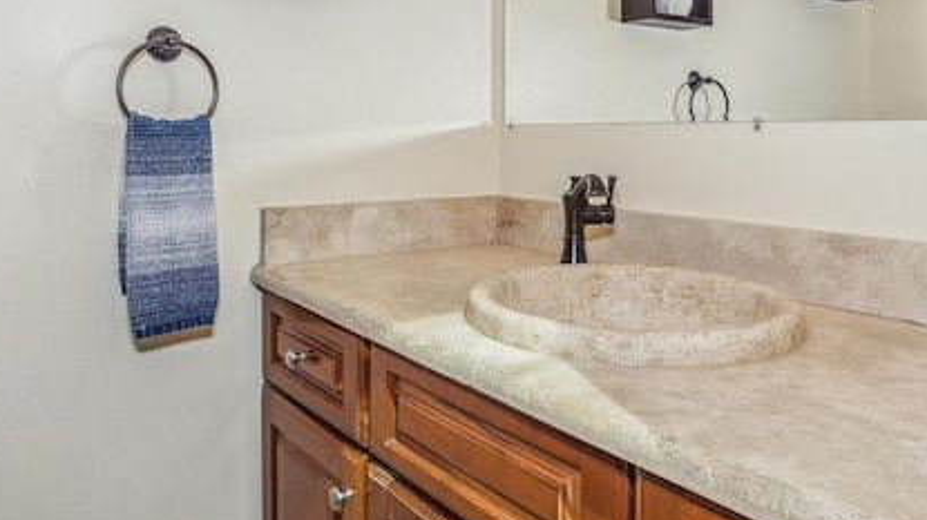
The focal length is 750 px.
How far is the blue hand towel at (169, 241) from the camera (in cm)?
127.1
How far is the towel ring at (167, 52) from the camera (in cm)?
132.6
